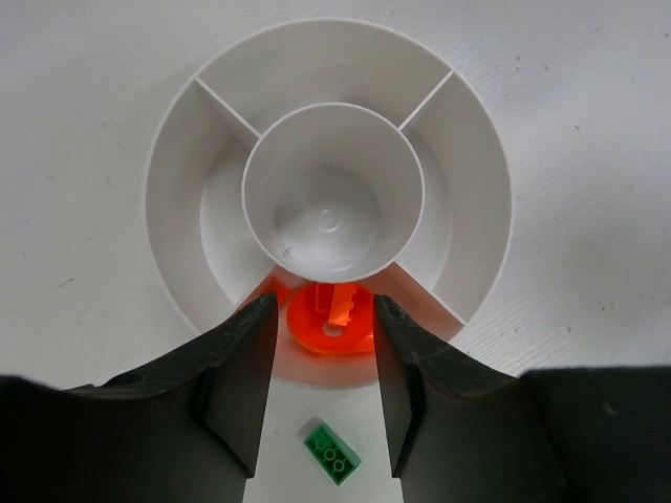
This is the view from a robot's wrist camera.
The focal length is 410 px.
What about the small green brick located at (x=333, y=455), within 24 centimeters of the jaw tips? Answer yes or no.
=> yes
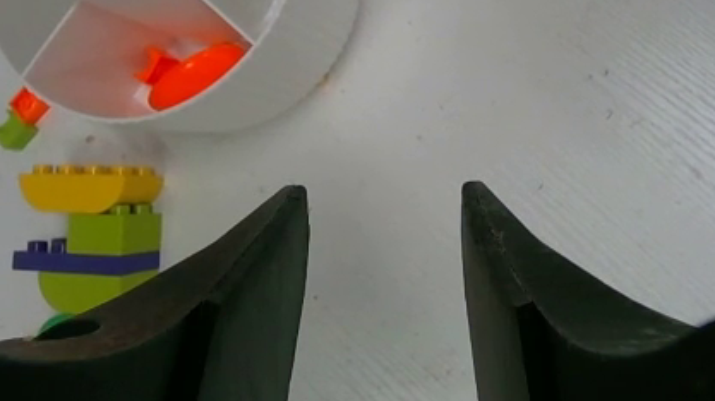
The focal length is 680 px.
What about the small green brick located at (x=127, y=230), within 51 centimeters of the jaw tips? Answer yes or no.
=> yes
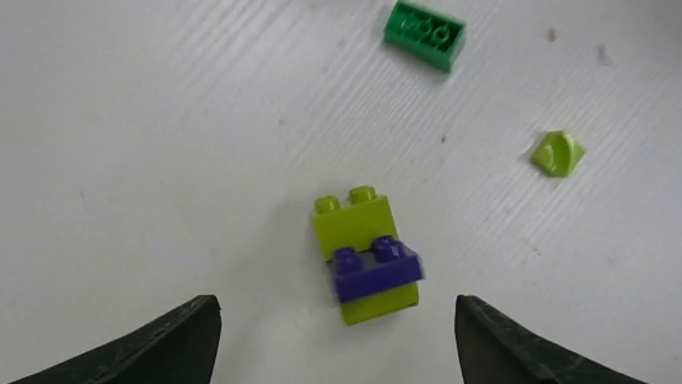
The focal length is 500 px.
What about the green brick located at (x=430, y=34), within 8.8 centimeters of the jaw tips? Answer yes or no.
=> no
